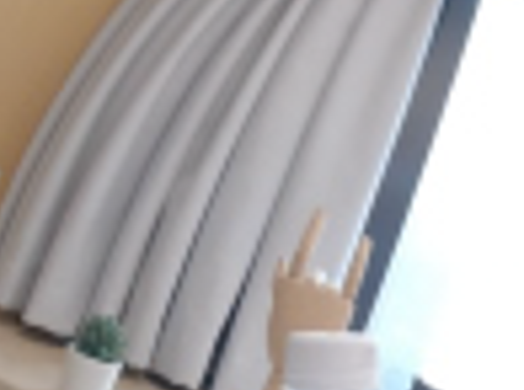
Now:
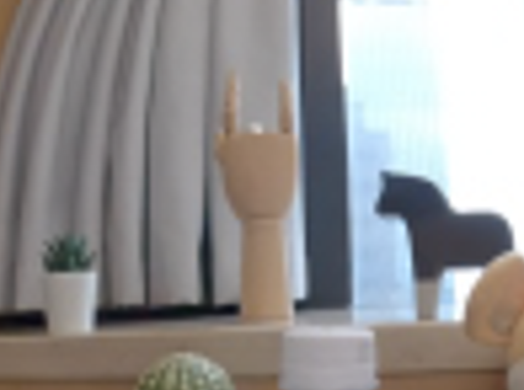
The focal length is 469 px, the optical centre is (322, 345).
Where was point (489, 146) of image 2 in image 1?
[512, 317]
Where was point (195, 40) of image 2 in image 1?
[293, 119]
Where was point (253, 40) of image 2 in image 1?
[347, 143]
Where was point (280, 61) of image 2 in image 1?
[363, 177]
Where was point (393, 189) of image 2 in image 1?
out of view
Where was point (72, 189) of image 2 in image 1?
[118, 220]
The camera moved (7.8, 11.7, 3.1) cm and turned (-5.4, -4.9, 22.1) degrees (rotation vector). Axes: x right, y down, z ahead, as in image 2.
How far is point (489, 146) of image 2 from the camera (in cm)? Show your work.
Same point in image 1: (512, 317)
Lens distortion: too large to triangulate
Estimated depth ≈ 98.0 cm
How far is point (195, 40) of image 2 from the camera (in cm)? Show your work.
Same point in image 1: (293, 119)
Lens distortion: too large to triangulate
Estimated depth ≈ 65.1 cm
